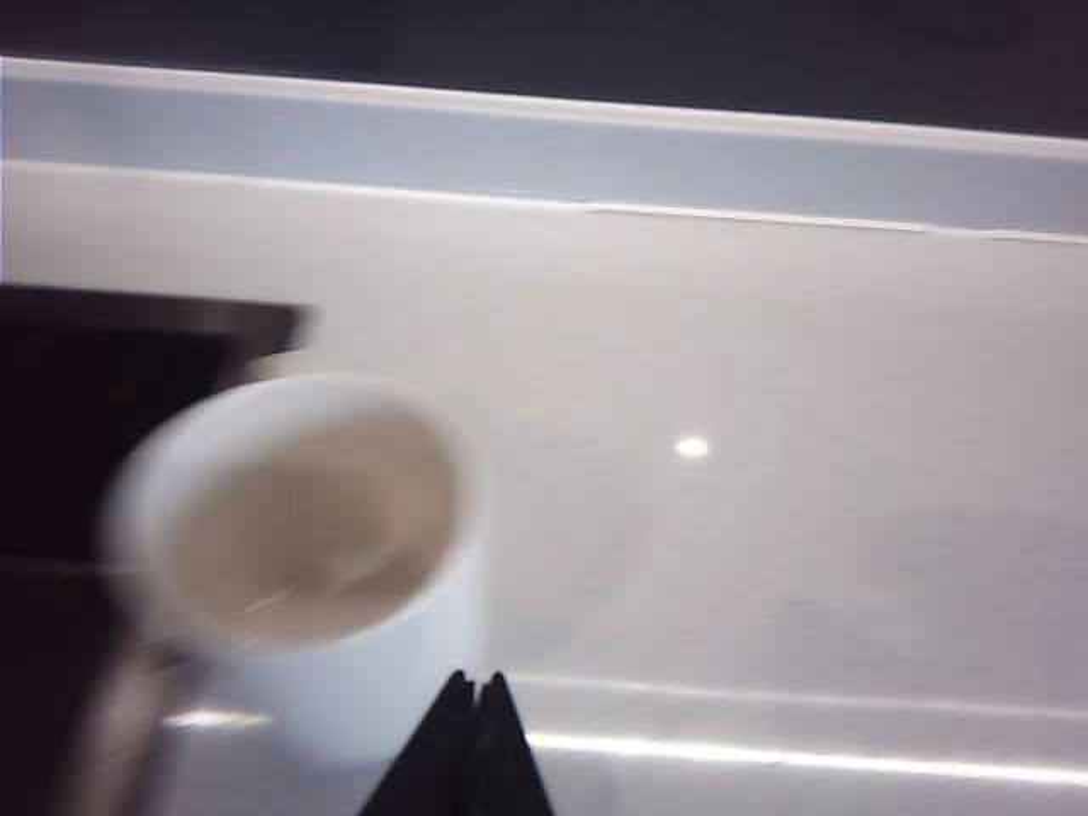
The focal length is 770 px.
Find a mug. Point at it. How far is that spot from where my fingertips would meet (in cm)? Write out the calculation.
Where the fingertips would meet: pixel (481, 706), depth ≈ 9.6 cm
Mug: pixel (296, 526), depth ≈ 24.5 cm
Ahead = object depth - fingertip depth = 24.5 - 9.6 = 14.9 cm
Right of the fingertips ≈ -7.2 cm
Down from the fingertips ≈ 0.1 cm
Straight-line distance = sqrt(ahead^2 + right^2 + down^2) = sqrt(14.9^2 + (-7.2)^2 + 0.1^2) = 16.5 cm
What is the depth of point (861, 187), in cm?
43.0
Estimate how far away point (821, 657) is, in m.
0.268
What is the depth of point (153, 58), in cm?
39.6
